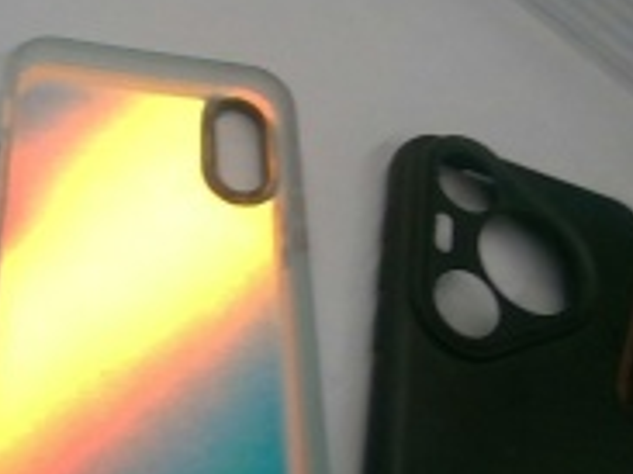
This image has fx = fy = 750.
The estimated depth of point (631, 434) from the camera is 19.4cm.
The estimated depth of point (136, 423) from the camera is 15.5cm.
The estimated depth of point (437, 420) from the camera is 17.3cm.
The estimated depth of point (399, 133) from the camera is 22.3cm.
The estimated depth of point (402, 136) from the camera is 22.3cm.
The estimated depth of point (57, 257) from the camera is 16.3cm.
